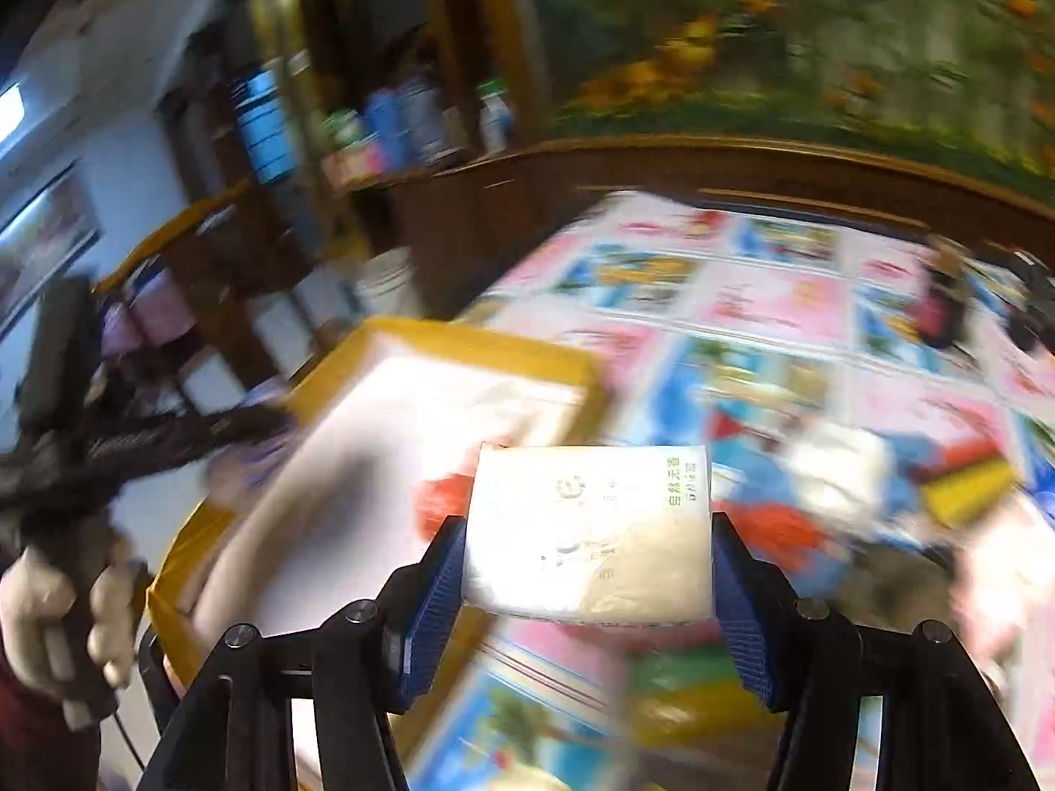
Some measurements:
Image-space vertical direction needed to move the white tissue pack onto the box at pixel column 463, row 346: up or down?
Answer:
up
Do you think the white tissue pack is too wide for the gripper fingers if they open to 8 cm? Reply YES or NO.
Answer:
NO
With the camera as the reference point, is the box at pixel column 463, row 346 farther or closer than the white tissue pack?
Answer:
farther
